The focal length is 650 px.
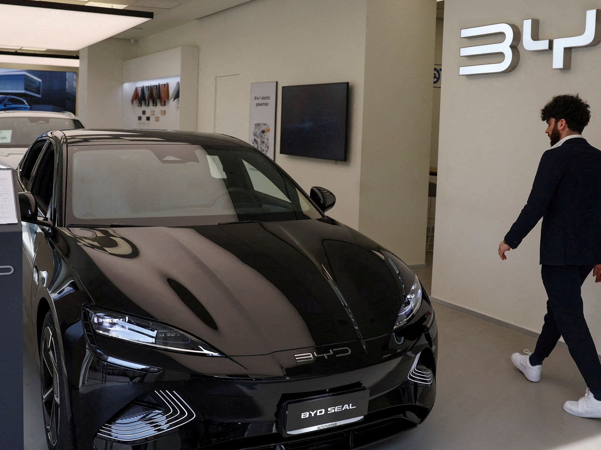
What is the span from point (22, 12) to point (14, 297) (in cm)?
651

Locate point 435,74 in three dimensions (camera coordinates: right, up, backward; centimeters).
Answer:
(167, 186, -802)

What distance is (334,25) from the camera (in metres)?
6.38

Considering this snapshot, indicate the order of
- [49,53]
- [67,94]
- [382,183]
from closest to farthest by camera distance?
[382,183] → [49,53] → [67,94]

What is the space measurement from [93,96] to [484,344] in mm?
10435

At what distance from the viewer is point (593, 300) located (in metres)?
3.82

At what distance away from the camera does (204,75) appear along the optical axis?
30.8ft

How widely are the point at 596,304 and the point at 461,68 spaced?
187 centimetres

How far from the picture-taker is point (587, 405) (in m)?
3.00

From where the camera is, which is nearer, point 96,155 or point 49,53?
point 96,155

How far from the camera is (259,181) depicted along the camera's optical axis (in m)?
3.08

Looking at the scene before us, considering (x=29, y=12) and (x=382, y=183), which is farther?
(x=29, y=12)

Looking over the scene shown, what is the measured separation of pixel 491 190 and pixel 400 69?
80.7 inches

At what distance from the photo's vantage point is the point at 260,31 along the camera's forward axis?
308 inches

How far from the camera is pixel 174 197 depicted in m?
2.85

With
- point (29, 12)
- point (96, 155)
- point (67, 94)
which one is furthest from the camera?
point (67, 94)

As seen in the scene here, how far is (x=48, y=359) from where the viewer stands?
2.35 m

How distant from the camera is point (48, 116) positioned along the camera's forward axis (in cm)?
816

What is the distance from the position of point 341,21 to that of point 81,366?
16.5 feet

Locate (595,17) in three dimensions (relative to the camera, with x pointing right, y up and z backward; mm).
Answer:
(1658, 1167, -3675)

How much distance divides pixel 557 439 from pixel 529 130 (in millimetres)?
2100

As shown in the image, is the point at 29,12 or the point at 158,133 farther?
the point at 29,12

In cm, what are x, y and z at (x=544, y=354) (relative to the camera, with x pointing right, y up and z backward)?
(126, -67, -337)
